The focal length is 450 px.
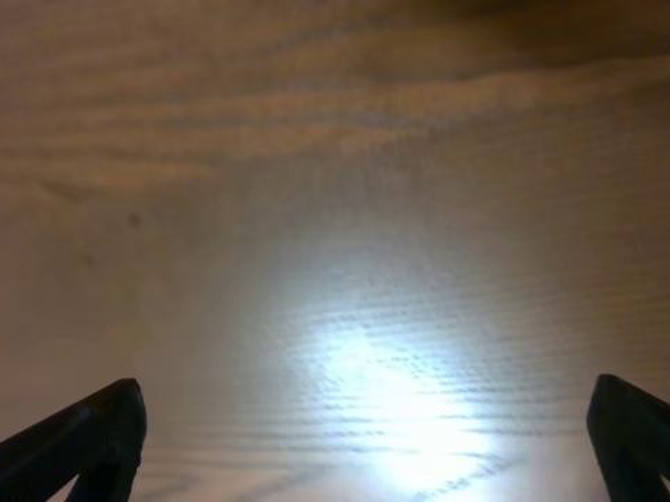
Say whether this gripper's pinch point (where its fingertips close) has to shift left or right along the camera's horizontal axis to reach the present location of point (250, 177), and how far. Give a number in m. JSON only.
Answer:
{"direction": "left", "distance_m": 0.048}

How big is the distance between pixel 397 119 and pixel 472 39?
4.8 centimetres

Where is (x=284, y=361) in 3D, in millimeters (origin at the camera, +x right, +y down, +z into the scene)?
(-28, 62, 254)

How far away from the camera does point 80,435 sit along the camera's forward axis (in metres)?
0.08

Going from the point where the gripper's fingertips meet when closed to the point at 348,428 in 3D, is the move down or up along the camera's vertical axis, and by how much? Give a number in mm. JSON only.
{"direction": "down", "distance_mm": 66}

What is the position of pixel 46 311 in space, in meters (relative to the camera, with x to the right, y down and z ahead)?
(-0.170, 0.036, 0.277)

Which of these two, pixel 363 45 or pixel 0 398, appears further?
pixel 0 398

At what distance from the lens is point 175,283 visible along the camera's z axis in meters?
0.26

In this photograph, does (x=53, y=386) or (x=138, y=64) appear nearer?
(x=138, y=64)

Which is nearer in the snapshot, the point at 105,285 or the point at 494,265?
the point at 494,265

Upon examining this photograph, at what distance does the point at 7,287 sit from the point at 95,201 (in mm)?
84

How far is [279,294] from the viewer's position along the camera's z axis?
24.5cm

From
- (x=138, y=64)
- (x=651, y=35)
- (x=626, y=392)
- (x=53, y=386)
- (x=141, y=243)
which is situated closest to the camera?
(x=626, y=392)

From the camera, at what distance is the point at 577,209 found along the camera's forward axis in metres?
0.21

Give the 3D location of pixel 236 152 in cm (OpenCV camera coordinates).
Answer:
(-4.9, -5.0, 23.2)

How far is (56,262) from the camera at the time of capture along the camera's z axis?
268 millimetres

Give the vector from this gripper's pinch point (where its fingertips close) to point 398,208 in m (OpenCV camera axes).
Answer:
(0.026, -0.055, 0.127)

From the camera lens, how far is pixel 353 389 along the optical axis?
0.820 ft

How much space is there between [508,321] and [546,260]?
36 millimetres

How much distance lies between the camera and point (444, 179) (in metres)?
0.21

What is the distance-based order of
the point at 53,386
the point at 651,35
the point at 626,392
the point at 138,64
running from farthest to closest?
the point at 53,386 → the point at 138,64 → the point at 651,35 → the point at 626,392

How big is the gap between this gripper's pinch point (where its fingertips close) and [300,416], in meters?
0.18

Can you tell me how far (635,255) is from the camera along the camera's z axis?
0.672ft

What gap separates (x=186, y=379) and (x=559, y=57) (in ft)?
0.84

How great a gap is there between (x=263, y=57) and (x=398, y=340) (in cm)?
15.7

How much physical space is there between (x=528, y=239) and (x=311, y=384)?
139 millimetres

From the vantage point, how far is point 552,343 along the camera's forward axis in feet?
0.73
